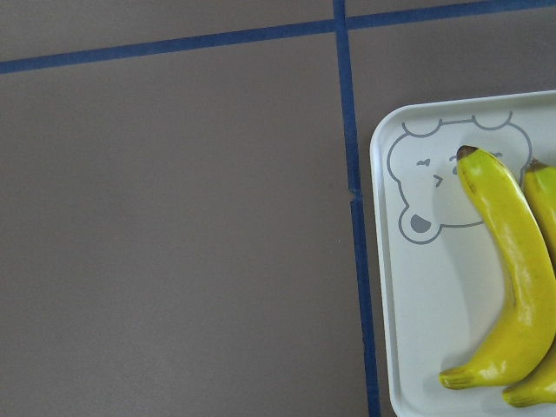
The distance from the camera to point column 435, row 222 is 330 mm.
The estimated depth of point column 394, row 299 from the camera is 334 mm.
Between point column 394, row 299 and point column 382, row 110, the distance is 154 mm.
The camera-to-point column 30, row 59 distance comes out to 337 mm.
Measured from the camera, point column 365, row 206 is 332 mm away.
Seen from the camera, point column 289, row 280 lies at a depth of 340 mm.
